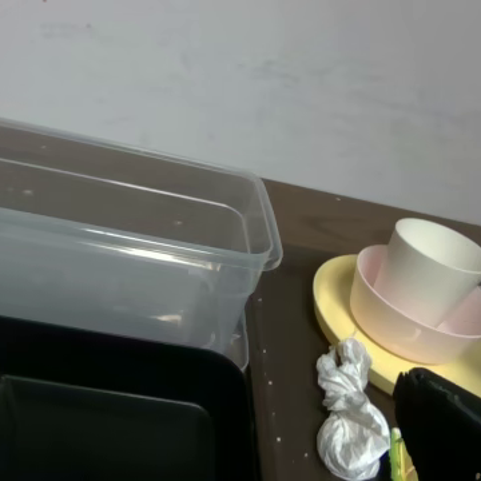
How far laterally do the gripper fingers have to travel to be aligned with the pale pink bowl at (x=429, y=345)?
17.6 cm to the right.

Quick check: fingertips to the pale pink bowl, along the approach axis, how far?
19.6 cm.

